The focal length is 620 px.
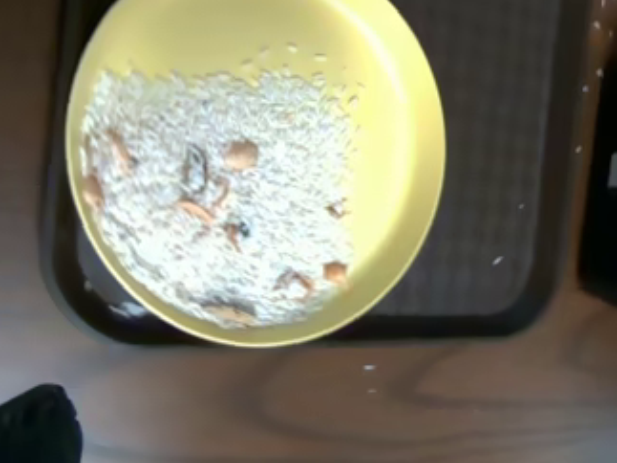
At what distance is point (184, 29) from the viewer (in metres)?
0.277

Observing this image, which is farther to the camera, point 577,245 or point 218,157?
point 577,245

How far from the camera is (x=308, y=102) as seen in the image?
1.008 feet

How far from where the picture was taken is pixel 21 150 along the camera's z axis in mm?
261

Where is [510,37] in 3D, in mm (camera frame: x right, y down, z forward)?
(125, -119, 368)

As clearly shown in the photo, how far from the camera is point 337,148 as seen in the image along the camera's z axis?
31.6cm

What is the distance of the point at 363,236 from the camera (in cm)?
32.9

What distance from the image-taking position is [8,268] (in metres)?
0.265

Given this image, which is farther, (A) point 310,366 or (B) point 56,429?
(A) point 310,366

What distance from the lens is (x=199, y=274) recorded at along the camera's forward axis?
0.286 m

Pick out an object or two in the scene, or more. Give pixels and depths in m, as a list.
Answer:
- yellow plate (386, 88): 0.325 m

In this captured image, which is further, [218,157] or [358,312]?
[358,312]

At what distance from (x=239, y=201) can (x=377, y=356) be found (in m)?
0.124

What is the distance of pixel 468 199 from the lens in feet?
1.197

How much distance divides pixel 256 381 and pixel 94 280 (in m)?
0.096

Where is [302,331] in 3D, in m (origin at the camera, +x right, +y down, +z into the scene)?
(-0.002, 0.048, 0.305)

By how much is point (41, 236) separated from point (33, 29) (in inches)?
3.30

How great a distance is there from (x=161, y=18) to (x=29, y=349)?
0.151m
